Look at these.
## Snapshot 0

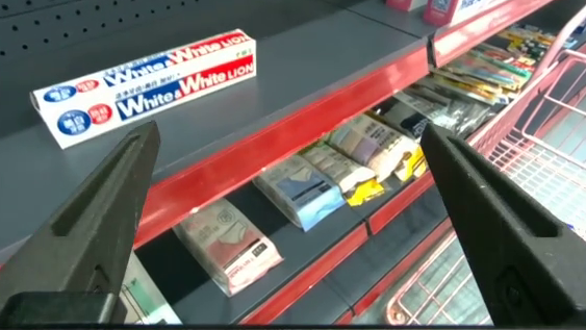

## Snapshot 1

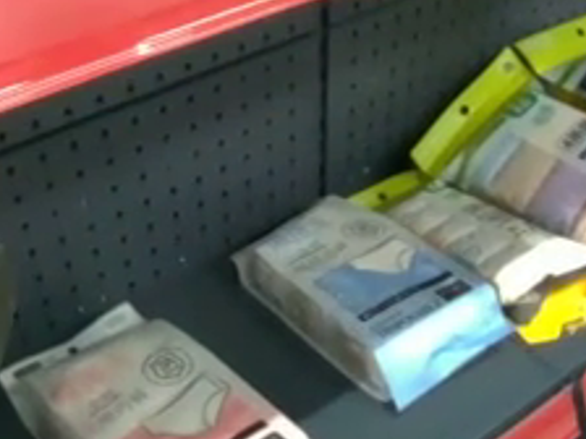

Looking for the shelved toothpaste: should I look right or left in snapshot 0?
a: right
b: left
b: left
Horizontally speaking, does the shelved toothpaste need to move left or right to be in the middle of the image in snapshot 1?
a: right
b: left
b: left
